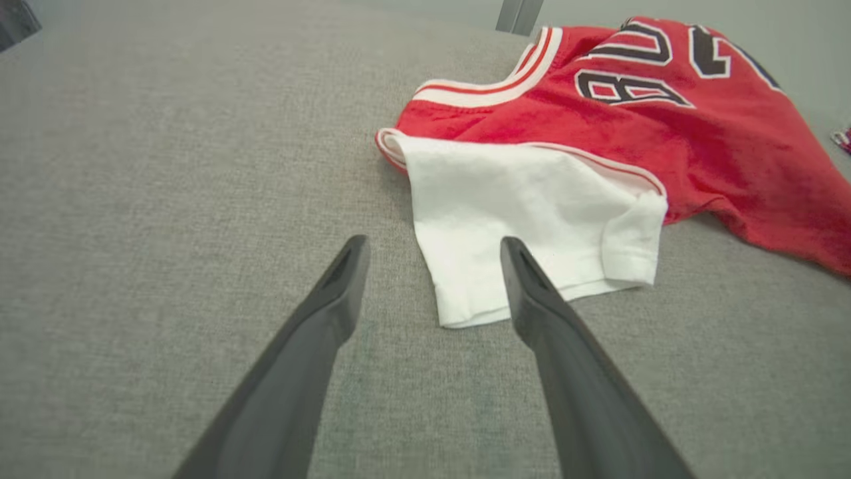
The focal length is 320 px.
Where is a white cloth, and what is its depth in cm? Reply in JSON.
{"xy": [545, 193], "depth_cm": 16.5}
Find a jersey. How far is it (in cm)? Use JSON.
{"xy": [648, 94], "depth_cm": 20.1}
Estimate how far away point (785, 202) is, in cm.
18.9
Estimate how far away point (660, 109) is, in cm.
19.3
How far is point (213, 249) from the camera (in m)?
0.15
